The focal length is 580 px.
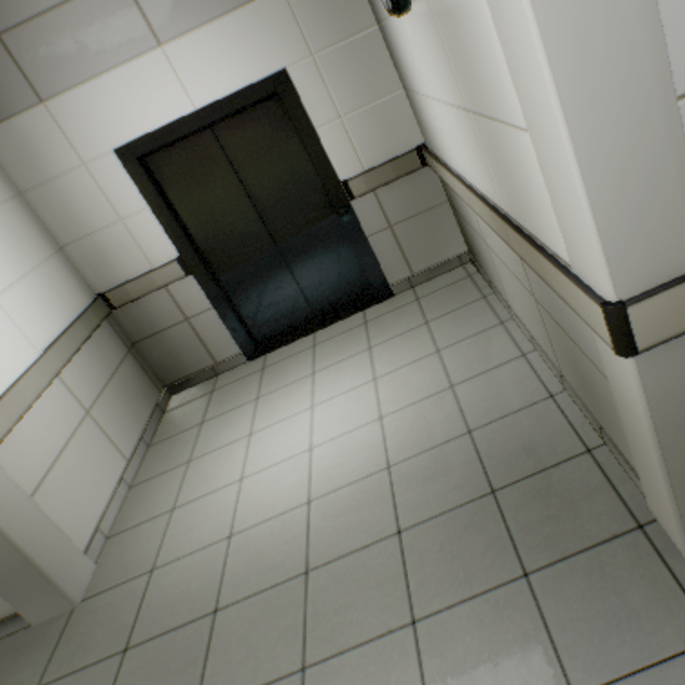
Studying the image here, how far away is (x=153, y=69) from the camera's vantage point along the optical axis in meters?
4.47

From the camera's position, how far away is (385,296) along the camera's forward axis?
530cm

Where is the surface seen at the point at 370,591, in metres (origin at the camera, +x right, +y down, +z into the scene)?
(0.14, 1.11, 2.67)

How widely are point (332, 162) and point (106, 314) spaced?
7.60ft

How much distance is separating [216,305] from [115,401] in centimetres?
113

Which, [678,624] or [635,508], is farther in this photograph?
[635,508]

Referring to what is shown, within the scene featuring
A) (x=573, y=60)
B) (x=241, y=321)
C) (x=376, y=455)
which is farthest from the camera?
(x=241, y=321)

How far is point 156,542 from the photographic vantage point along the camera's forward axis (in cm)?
380

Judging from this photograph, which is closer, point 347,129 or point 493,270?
point 493,270

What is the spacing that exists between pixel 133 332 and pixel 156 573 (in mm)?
2494

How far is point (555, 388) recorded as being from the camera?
3.19m

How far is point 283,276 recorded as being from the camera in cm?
534

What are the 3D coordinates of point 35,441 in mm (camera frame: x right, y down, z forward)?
(-1882, 597, 3906)

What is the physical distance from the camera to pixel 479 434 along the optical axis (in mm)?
3185

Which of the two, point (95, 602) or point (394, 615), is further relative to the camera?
point (95, 602)

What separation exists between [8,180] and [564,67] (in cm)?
469

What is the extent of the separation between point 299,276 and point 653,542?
12.5 ft

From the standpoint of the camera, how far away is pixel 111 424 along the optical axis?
4.70 meters

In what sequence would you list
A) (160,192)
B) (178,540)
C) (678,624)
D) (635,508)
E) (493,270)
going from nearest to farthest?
1. (678,624)
2. (635,508)
3. (178,540)
4. (493,270)
5. (160,192)

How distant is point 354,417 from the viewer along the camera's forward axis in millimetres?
3926

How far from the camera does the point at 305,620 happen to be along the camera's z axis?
272 centimetres

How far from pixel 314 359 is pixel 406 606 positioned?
2689 mm

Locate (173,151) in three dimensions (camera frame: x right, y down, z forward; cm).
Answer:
(-135, -158, 484)
